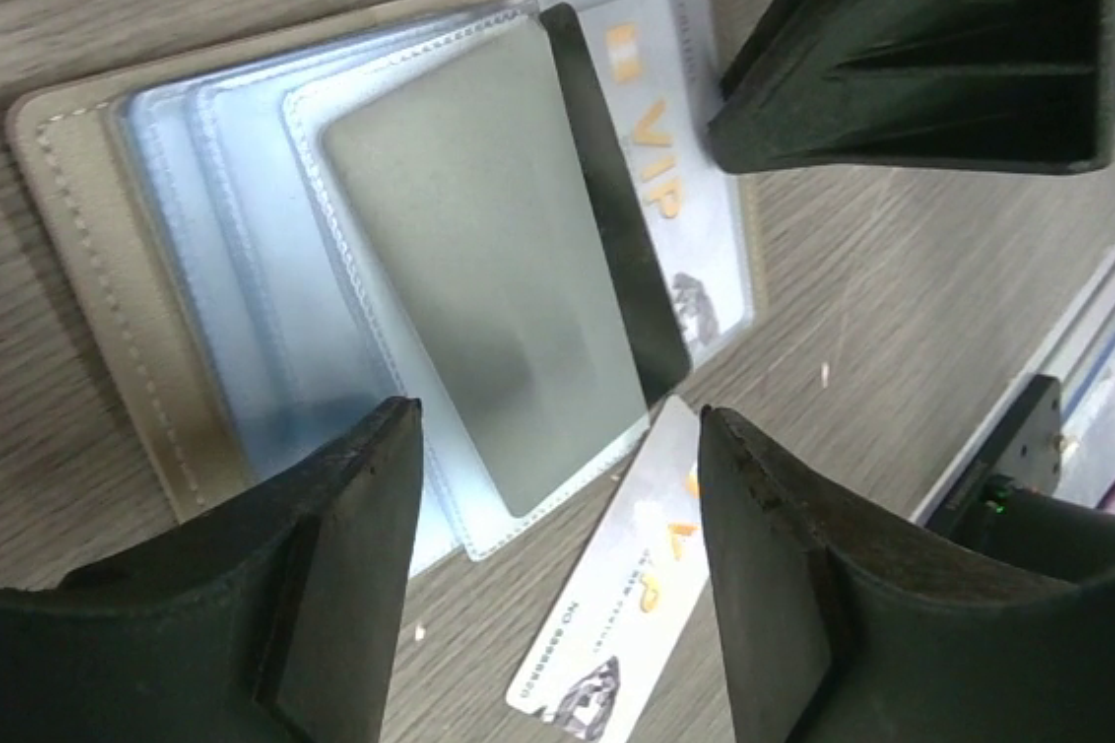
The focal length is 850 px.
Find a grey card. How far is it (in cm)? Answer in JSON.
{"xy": [473, 280], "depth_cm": 16.0}
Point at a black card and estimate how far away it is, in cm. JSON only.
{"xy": [611, 231], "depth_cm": 18.3}
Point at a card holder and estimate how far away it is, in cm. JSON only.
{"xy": [71, 211], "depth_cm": 12.1}
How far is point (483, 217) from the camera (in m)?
0.160
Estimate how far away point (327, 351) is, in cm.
14.6
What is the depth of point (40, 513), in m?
0.124
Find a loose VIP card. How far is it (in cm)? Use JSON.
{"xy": [623, 606], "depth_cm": 22.1}
